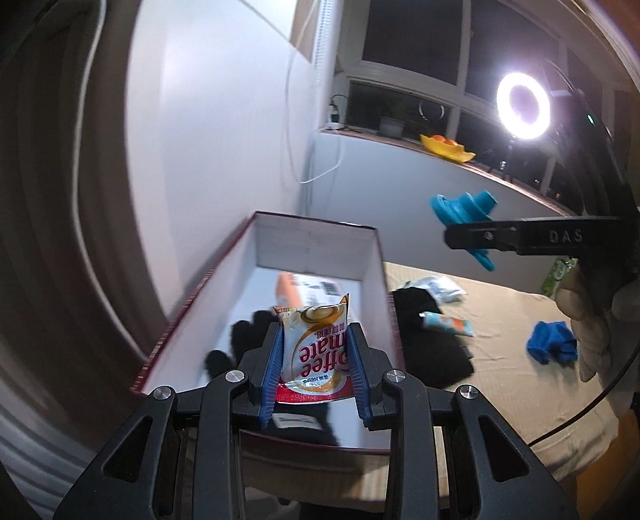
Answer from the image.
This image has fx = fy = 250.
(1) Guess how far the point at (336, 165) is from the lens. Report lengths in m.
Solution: 0.719
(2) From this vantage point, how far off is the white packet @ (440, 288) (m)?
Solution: 0.394
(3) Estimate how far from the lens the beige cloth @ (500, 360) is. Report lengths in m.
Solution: 0.280
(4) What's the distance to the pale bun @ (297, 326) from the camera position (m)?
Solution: not visible
